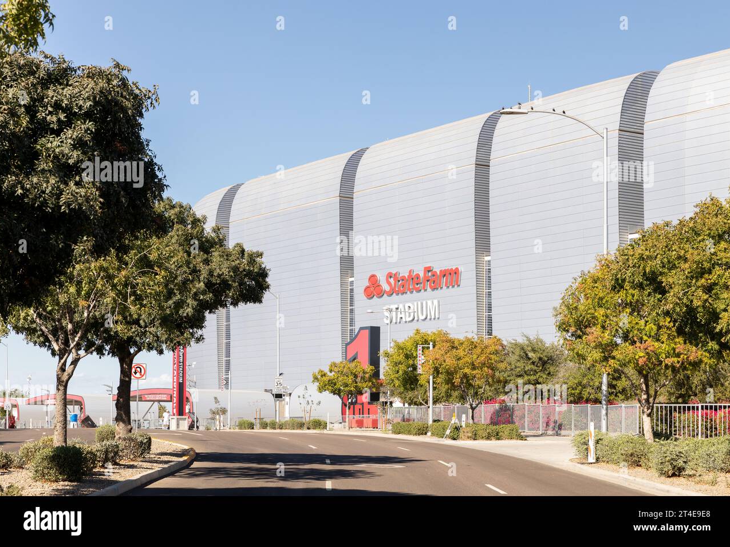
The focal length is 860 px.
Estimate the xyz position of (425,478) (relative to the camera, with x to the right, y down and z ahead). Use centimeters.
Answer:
(149, 503, 2114)

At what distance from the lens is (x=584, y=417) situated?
5303 centimetres

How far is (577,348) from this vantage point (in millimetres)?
26157

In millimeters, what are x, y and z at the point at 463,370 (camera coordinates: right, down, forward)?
(5689, 5606, 49674)

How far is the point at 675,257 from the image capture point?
22.1 meters

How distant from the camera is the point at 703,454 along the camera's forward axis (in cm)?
2000

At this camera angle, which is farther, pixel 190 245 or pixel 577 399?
pixel 577 399

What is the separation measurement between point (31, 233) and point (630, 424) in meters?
38.8

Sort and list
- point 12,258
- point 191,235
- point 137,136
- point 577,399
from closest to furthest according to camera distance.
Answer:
point 12,258 → point 137,136 → point 191,235 → point 577,399

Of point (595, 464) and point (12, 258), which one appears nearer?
point (12, 258)

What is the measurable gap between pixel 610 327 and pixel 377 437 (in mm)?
26756

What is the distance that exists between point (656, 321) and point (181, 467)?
13957 mm

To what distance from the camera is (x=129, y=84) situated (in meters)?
14.9

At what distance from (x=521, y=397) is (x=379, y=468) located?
4313 cm

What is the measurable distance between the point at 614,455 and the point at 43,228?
17400 millimetres

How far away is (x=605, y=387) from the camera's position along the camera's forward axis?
26.5 metres

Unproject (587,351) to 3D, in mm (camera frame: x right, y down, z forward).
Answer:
(6615, 2304, 25532)

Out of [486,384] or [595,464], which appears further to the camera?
[486,384]

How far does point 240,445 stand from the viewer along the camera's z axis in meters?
38.1

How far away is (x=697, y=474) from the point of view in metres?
20.1

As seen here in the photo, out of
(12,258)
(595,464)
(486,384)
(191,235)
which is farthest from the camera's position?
(486,384)

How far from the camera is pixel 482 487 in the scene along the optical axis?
1856cm

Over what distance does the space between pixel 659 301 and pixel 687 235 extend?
190 cm
